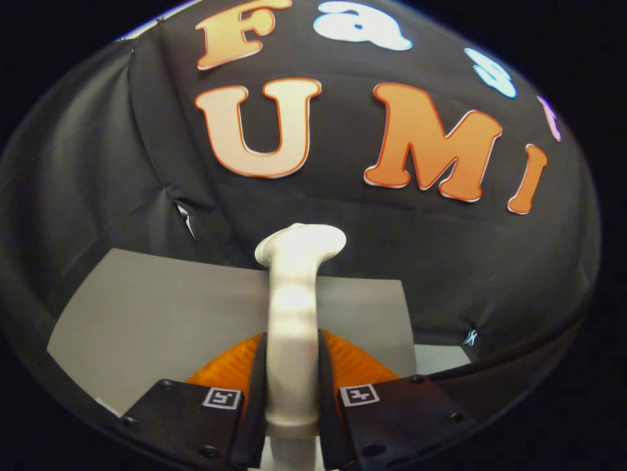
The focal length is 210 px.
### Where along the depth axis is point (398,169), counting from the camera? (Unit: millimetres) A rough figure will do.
561 mm

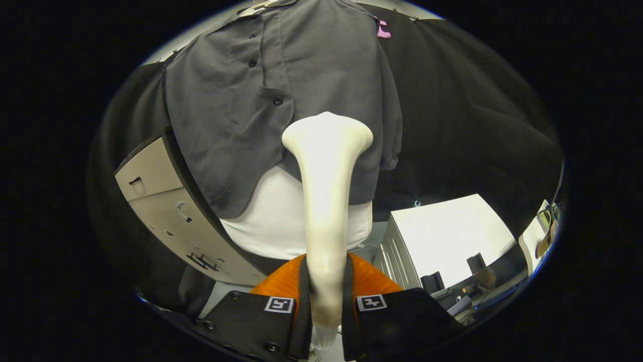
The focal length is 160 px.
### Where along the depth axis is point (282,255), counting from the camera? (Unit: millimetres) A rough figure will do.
375 mm

